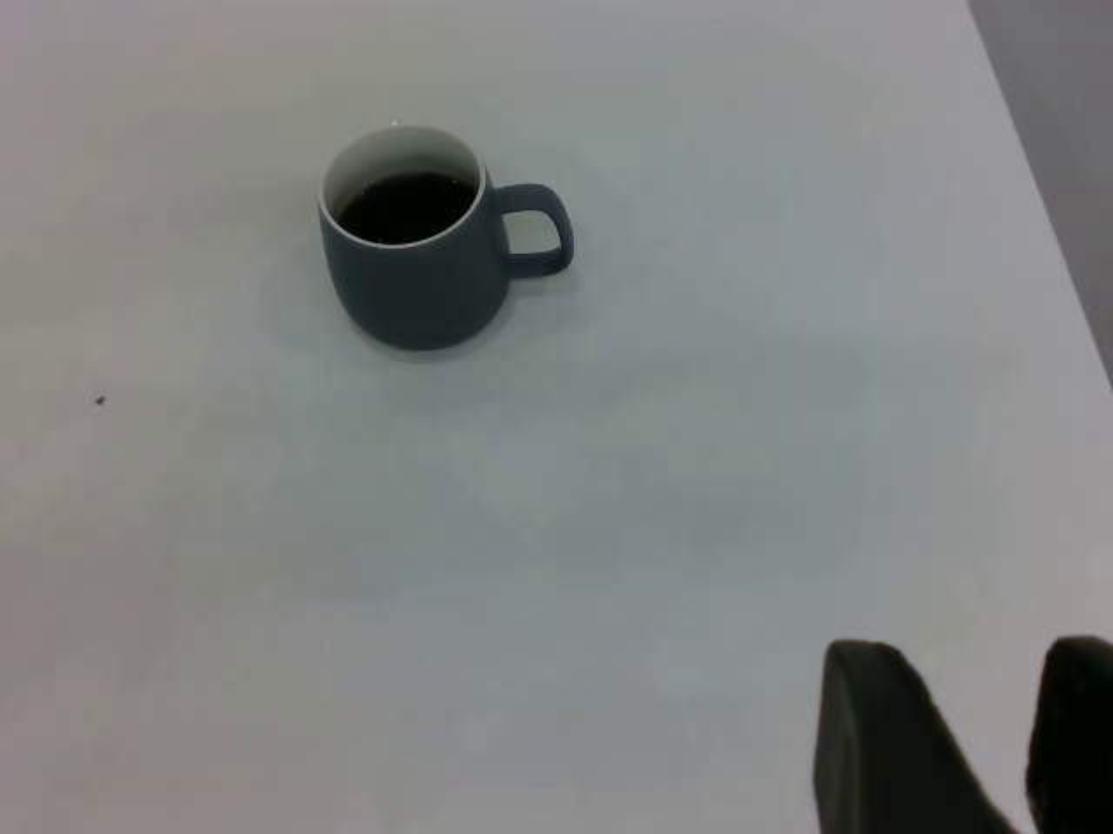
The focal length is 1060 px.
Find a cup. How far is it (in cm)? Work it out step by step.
Position in the image: (419, 287)
Opposite edges: (365, 136), (496, 313)
Size in the image = sqrt((496 - 365)^2 + (313 - 136)^2) = 220 px
True size ≈ 11.5 cm
Distance from the camera = focal length * true size / size in the image = 1060 * 11.5 / 220 = 55.4 cm
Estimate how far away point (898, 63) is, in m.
0.695
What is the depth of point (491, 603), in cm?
50.3
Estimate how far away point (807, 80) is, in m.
0.686
